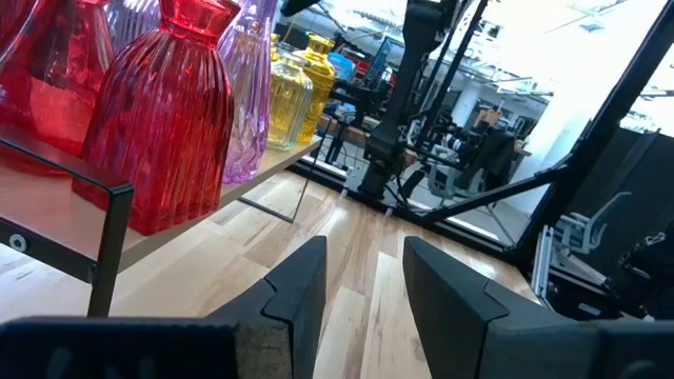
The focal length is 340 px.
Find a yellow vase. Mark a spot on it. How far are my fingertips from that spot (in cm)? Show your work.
Where the fingertips would meet: at (370, 252), depth ≈ 11.0 cm
Yellow vase: at (319, 70), depth ≈ 38.9 cm
Forward = object depth − fingertip depth = 38.9 − 11.0 = 27.9 cm
Right of the fingertips ≈ -3.2 cm
Down from the fingertips ≈ -15.9 cm
Total distance = √(forward² + right² + down²) = √(27.9² + (-3.2)² + (-15.9)²) = 32.3 cm
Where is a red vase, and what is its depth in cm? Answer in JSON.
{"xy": [158, 136], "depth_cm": 15.3}
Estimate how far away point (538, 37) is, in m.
4.169
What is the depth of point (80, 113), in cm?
16.7
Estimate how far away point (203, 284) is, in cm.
35.1
